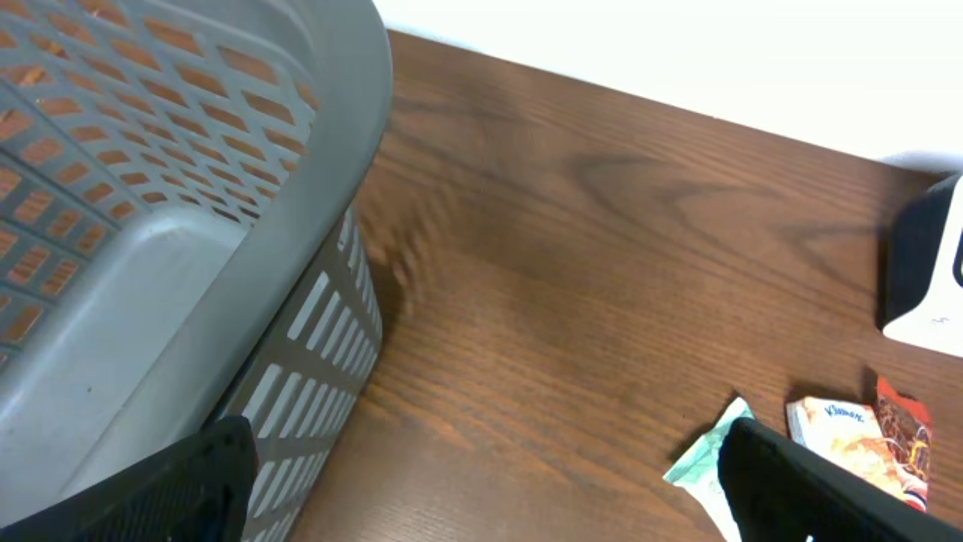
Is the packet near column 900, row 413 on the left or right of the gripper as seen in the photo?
right

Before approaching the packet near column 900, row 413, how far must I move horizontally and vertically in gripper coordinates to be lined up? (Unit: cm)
right by 29.9 and down by 17.2

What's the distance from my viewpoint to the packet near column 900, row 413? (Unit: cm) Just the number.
34.8

